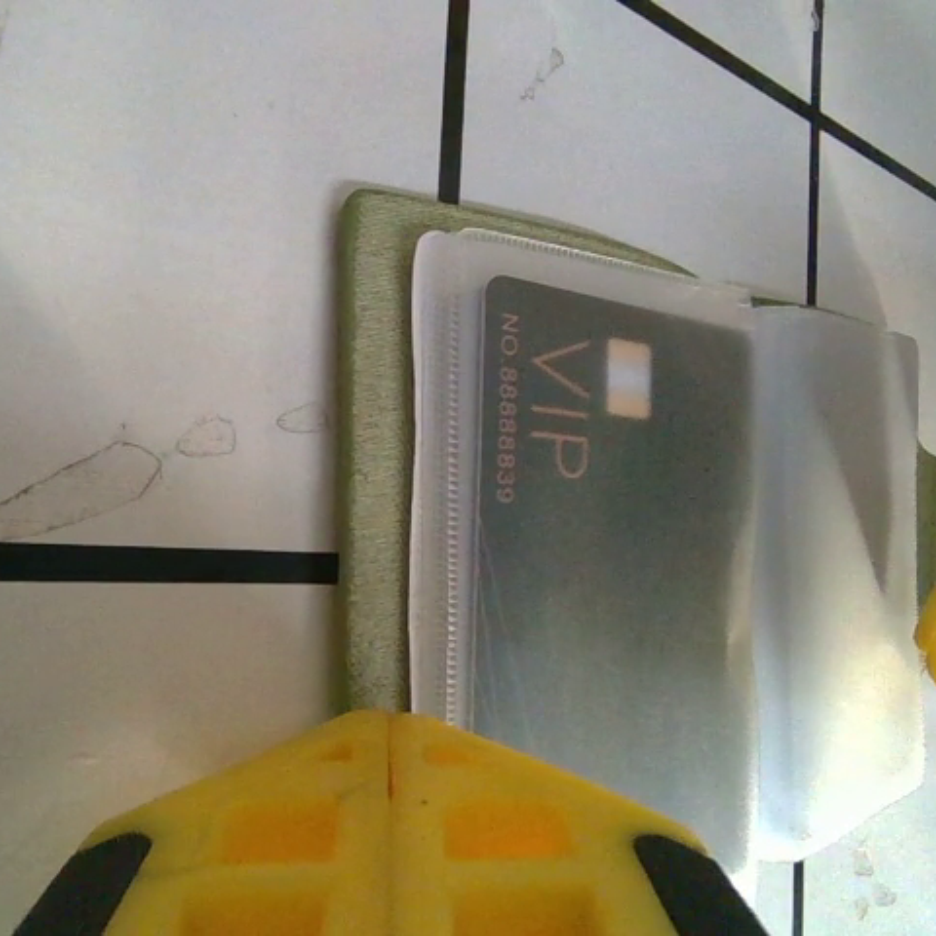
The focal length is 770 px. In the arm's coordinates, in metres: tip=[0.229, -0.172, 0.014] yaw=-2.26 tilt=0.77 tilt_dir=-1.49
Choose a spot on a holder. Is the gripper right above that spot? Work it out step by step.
Holder: at (377, 449)
Spot straight below the gripper: (347, 738)
Error right in the picture: about 0.001 m
Error up in the picture: about 0.037 m
Picture right, in the arm's axes = (cos(yaw), sin(yaw)) = (cos(-2.26), sin(-2.26)) = (-0.636, -0.772)
Picture up, in the arm's axes = (-sin(yaw), cos(yaw)) = (0.772, -0.636)
Move = error right * picture right + error up * picture up = 0.001 * (-0.636, -0.772) + 0.037 * (0.772, -0.636) = (0.028, -0.024) m
Goal = tip + move = (0.229, -0.172) + (0.028, -0.024) = (0.257, -0.196) m
Distance to move = sqrt(0.028^2 + (-0.024)^2) = 0.037 m
Lined up (within 0.02 m)? 0.037 >= 0.02, so no
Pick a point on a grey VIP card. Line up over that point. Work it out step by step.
Grey VIP card: at (607, 529)
Spot straight below the gripper: (347, 738)
Error right in the picture: about 0.034 m
Error up in the picture: about 0.027 m
Picture right, in the arm's axes = (cos(yaw), sin(yaw)) = (cos(-2.26), sin(-2.26)) = (-0.636, -0.772)
Picture up, in the arm's axes = (-sin(yaw), cos(yaw)) = (0.772, -0.636)
Move = error right * picture right + error up * picture up = 0.034 * (-0.636, -0.772) + 0.027 * (0.772, -0.636) = (-0.001, -0.043) m
Goal = tip + move = (0.229, -0.172) + (-0.001, -0.043) = (0.228, -0.215) m
Distance to move = sqrt((-0.001)^2 + (-0.043)^2) = 0.043 m
Lined up to begin with (within 0.02 m)? 0.043 >= 0.02, so no
